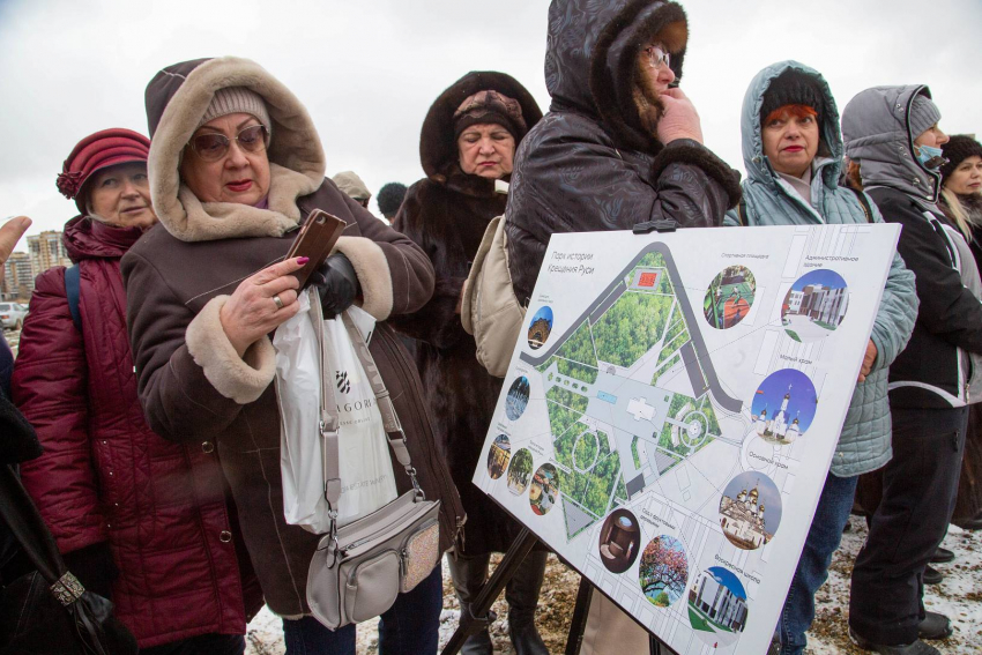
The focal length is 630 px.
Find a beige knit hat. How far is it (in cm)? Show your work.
Position in the image: (238, 105)
Endpoints: (211, 102), (268, 112)
Apparent size = sqrt((268 - 211)**2 + (112 - 102)**2) = 58 px
Actual size ~ 12.3 cm
Distance = focal length * actual size / apparent size = 630 * 12.3 / 58 = 133.6 cm
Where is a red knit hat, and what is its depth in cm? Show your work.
Position in the image: (99, 158)
Endpoints: (58, 187), (139, 133)
Apparent size = sqrt((139 - 58)**2 + (187 - 133)**2) = 97 px
Actual size ~ 23.7 cm
Distance = focal length * actual size / apparent size = 630 * 23.7 / 97 = 153.9 cm
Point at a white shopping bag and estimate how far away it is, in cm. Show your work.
Position in the image: (305, 421)
Endpoints: (312, 291), (342, 525)
Apparent size = sqrt((342 - 312)**2 + (525 - 291)**2) = 236 px
Actual size ~ 46.4 cm
Distance = focal length * actual size / apparent size = 630 * 46.4 / 236 = 123.9 cm
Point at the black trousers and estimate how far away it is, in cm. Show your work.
Position in the image: (907, 522)
Endpoints: (875, 642), (939, 409)
Apparent size = sqrt((939 - 875)**2 + (642 - 409)**2) = 242 px
Actual size ~ 74.3 cm
Distance = focal length * actual size / apparent size = 630 * 74.3 / 242 = 193.4 cm
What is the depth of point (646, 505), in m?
0.96
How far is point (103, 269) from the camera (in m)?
1.44
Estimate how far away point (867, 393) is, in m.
1.66
